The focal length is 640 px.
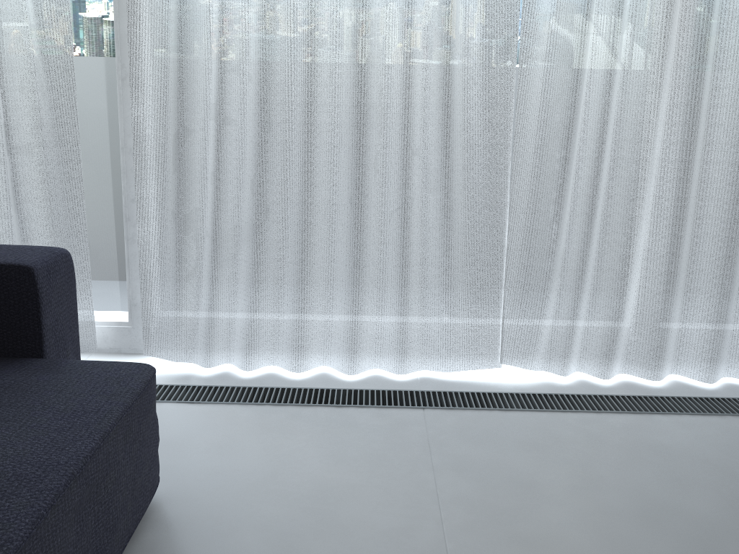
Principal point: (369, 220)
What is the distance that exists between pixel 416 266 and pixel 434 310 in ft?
0.49

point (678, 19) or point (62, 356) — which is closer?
point (62, 356)

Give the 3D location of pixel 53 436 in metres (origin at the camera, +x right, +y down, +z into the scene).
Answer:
(-0.51, 0.35, 1.03)

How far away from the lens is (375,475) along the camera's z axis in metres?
1.47

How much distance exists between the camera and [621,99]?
1.89 metres

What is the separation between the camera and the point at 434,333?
199cm

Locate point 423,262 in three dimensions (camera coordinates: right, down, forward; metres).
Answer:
(0.17, 0.13, 1.97)

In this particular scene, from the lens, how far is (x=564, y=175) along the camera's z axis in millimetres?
1846

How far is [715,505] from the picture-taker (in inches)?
54.7

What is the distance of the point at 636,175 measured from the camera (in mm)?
1866

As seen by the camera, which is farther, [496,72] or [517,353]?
[517,353]

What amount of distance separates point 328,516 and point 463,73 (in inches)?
48.3

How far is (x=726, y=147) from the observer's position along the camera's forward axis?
1.87 meters

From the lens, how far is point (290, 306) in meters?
1.96

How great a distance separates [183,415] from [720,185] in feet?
5.51

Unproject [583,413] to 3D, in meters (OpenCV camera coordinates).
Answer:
(0.60, 0.54, 1.79)

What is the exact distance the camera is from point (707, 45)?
1807 mm

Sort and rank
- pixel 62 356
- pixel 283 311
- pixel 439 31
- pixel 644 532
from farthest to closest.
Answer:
pixel 283 311, pixel 439 31, pixel 62 356, pixel 644 532

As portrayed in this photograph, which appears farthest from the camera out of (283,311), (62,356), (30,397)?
(283,311)

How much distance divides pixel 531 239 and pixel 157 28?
127 centimetres

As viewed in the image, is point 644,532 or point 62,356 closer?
point 644,532

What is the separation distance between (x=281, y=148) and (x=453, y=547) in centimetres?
115

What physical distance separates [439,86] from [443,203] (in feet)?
1.11
